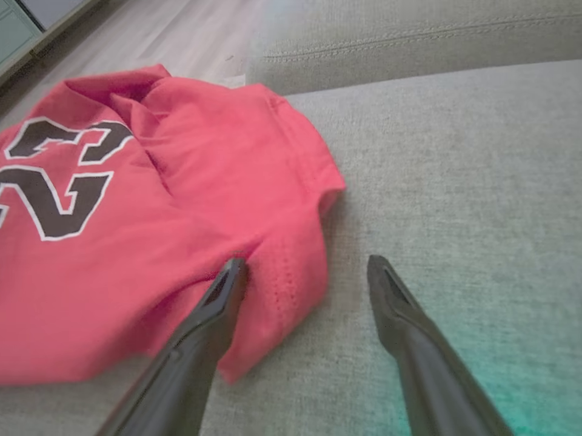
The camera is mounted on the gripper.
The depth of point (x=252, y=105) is 8.2 in.
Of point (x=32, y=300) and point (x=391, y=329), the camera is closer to point (x=391, y=329).
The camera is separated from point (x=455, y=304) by 3.7 in.
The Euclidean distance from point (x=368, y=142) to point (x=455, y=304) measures 3.7 in.
